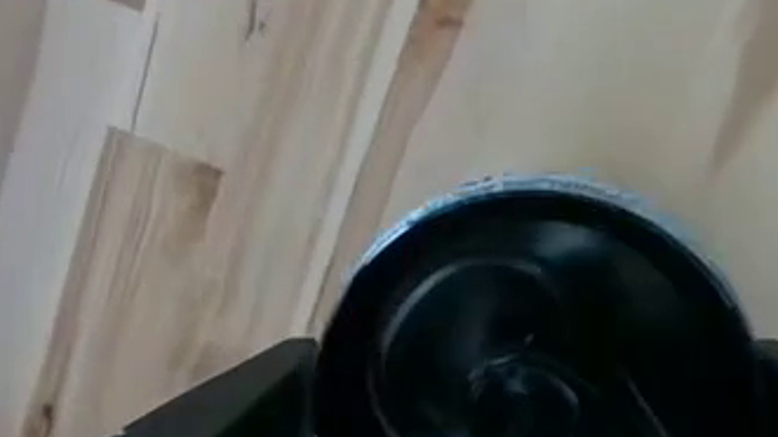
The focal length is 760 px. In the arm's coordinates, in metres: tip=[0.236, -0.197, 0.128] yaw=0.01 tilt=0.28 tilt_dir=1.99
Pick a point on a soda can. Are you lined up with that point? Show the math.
Soda can: pixel (532, 391)
Spot straight below the gripper: (541, 376)
Gap right in the image ~ -0.001 m
Gap up in the image ~ 0.000 m
Image right, in the arm's axes = (cos(yaw), sin(yaw)) = (cos(0.01), sin(0.01)) = (1.000, 0.010)
Image up, in the arm's axes = (-sin(yaw), cos(yaw)) = (-0.010, 1.000)
Move = gap right * image right + gap up * image up = -0.001 * (1.000, 0.010) + 0.000 * (-0.010, 1.000) = (-0.001, 0.000) m
Goal = tip + move = (0.236, -0.197) + (-0.001, 0.000) = (0.235, -0.197) m
Distance to move = sqrt((-0.001)**2 + 0.000**2) = 0.001 m
Lined up (within 0.02 m)? 0.001 < 0.02, so yes
